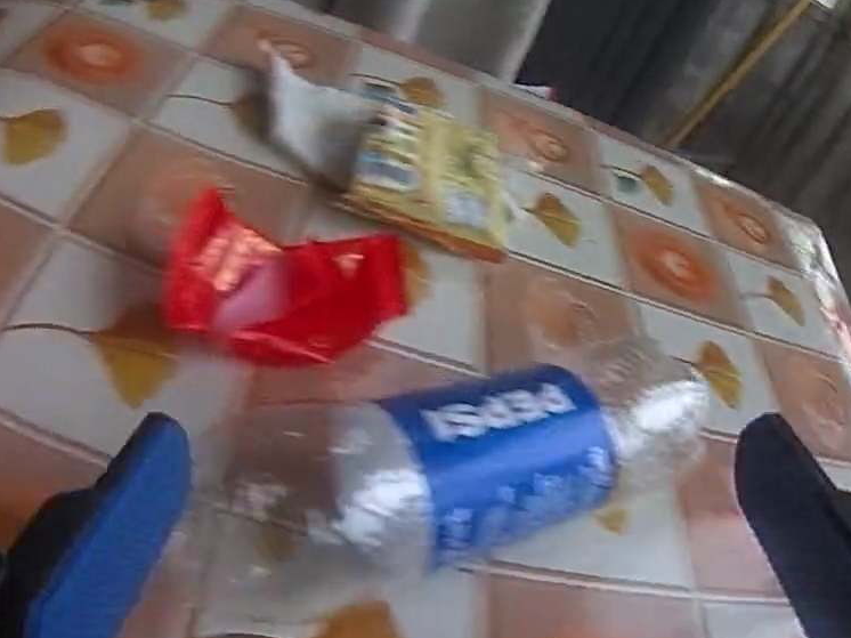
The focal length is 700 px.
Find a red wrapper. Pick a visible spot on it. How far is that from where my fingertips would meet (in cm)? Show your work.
Where the fingertips would meet: at (452, 416), depth ≈ 13.1 cm
Red wrapper: at (273, 305), depth ≈ 26.1 cm
Ahead = object depth - fingertip depth = 26.1 - 13.1 = 13.0 cm
Right of the fingertips ≈ -6.9 cm
Down from the fingertips ≈ -0.7 cm
Total distance = √(ahead² + right² + down²) = √(13.0² + (-6.9)² + (-0.7)²) = 14.7 cm
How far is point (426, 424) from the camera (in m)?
0.211
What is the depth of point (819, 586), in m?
0.078
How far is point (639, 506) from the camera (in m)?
0.289
